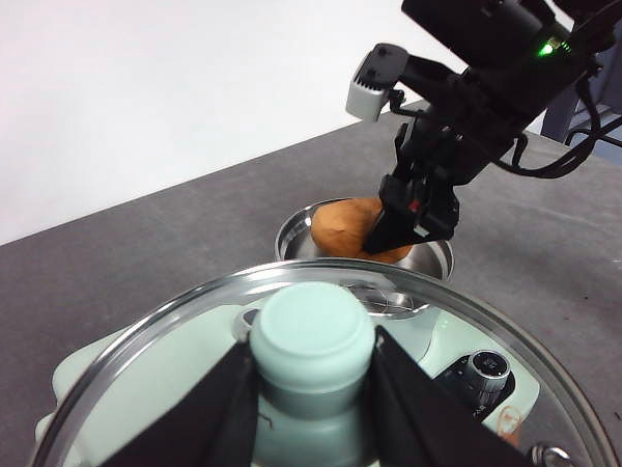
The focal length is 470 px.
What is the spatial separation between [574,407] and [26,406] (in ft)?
1.552

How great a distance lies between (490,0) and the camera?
0.865 feet

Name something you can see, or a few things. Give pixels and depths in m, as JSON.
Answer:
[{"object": "potato", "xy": [342, 225], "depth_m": 0.405}]

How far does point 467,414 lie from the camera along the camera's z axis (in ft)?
0.261

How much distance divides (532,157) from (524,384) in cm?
58.4

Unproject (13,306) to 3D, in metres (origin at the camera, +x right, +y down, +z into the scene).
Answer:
(-0.339, 0.083, 0.542)

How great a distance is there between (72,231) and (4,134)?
151 mm

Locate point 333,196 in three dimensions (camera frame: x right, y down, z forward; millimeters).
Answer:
(35, -58, 736)

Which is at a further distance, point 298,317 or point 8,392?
point 8,392

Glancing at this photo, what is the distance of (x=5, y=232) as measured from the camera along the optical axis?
624 mm

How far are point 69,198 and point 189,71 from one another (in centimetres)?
24.4

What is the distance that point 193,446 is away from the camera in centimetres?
7.3

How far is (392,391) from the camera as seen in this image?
0.087 meters

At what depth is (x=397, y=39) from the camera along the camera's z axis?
913mm

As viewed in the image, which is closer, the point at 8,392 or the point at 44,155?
the point at 8,392

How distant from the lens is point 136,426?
14.5 centimetres

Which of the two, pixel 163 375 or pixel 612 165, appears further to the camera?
pixel 612 165

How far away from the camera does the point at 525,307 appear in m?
0.561
